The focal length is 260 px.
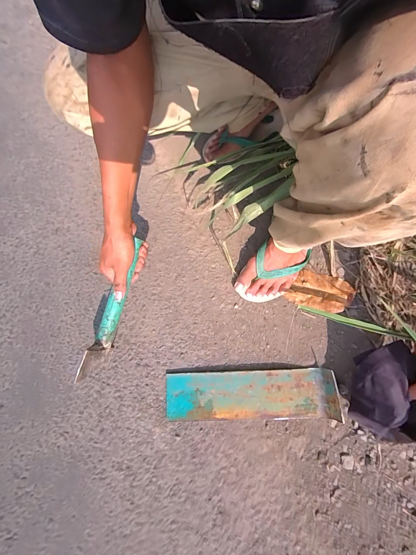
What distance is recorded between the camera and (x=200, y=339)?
0.56 meters

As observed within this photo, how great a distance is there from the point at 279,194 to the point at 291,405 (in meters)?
0.40

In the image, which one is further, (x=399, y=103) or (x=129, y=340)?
(x=129, y=340)

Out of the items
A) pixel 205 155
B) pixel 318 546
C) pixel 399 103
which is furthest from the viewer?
pixel 205 155

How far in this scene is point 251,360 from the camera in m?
0.55

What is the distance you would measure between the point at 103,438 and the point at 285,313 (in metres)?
0.45

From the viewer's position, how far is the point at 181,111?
0.47 meters

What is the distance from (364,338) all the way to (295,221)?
35.6 centimetres

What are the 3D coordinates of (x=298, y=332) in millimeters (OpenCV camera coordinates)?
(194, 118, 560)

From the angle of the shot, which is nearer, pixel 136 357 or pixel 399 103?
pixel 399 103

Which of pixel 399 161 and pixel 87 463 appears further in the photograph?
pixel 87 463

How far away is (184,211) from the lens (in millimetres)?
667

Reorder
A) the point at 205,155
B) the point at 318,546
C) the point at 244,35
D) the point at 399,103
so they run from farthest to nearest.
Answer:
1. the point at 205,155
2. the point at 318,546
3. the point at 244,35
4. the point at 399,103

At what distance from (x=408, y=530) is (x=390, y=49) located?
0.69m

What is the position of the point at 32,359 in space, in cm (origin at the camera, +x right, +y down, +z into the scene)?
(-37.5, 17.4, 55.8)

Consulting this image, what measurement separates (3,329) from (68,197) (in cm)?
35.9

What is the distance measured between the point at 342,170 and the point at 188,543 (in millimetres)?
611

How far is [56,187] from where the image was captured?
0.70 metres

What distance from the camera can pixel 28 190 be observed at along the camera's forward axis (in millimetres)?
699

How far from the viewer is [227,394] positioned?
20.38 inches

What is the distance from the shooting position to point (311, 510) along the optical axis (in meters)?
0.46

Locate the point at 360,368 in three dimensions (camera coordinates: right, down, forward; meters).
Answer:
(0.273, 0.163, 0.465)

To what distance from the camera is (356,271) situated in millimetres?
568
